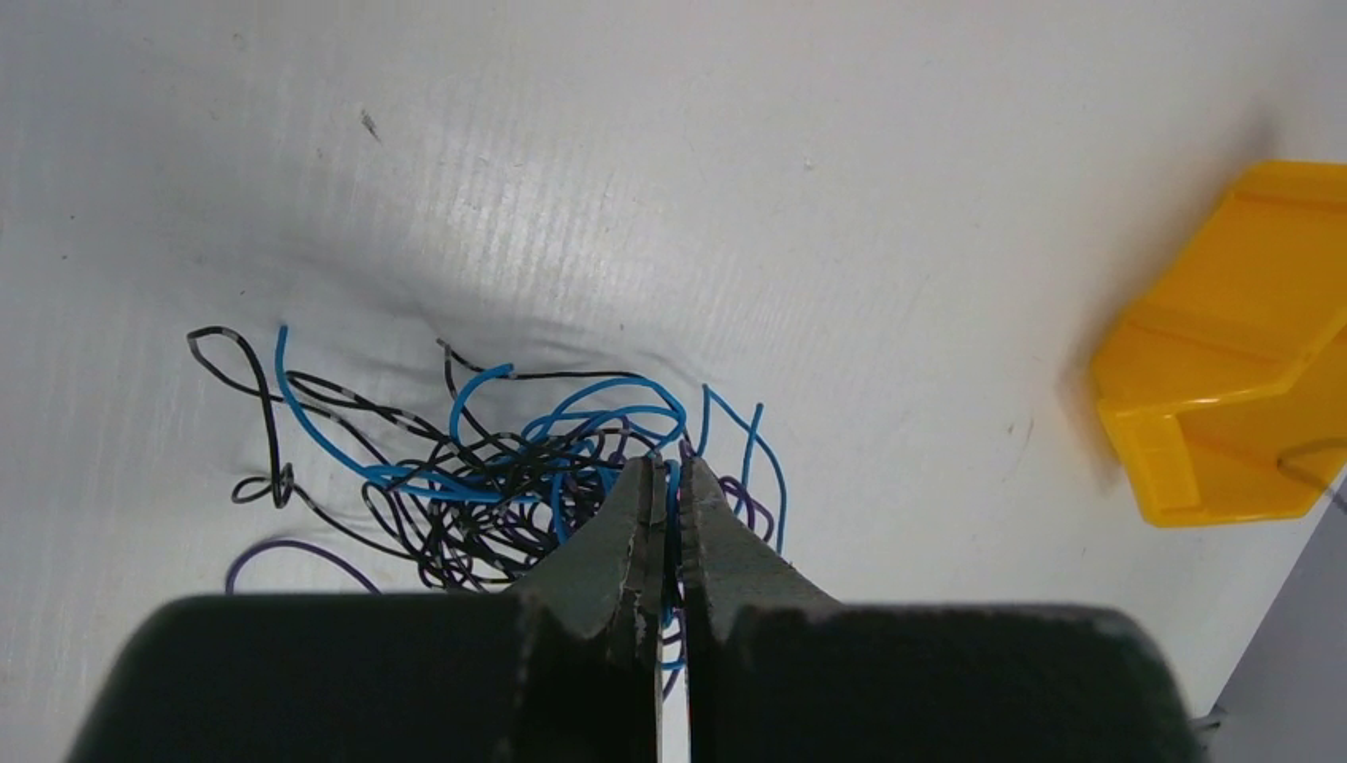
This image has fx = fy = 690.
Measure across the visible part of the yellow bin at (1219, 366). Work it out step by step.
Real span: about 16.3 cm
Edges: (1219, 207), (1219, 522)
Span in the image = 522 - 207 = 315 px
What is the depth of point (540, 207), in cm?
19.1
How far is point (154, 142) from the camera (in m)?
0.148
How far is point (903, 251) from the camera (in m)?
0.261
